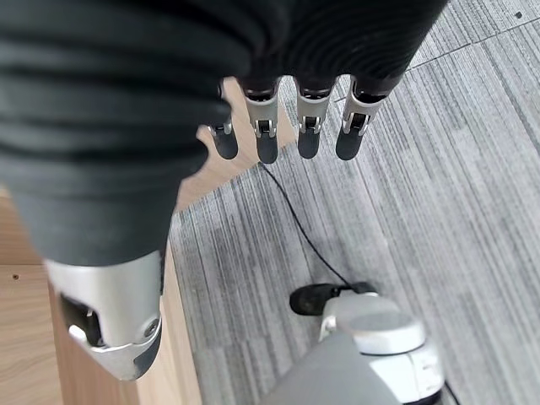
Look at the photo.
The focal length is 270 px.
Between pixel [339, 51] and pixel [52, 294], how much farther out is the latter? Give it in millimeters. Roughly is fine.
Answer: 676mm more distance.
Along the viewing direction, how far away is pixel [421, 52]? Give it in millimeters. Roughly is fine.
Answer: 590mm.
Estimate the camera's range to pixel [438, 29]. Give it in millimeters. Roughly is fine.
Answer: Pixel [438, 29] sits about 585mm away.
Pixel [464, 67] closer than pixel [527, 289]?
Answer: No.
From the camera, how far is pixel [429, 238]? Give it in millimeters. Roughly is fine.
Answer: Roughly 547mm from the viewpoint.
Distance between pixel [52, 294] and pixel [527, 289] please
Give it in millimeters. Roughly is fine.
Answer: Best guess: 1103mm.
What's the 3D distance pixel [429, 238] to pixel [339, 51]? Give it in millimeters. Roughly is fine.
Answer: About 595mm apart.
